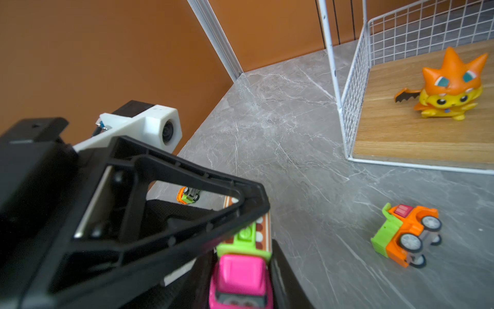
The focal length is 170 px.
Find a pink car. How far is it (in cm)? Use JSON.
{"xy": [240, 289], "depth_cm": 7.2}
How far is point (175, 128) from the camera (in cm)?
15.9
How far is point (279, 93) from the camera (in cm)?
43.3
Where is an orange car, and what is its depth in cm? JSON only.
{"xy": [409, 232], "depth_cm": 13.8}
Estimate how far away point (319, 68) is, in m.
0.407
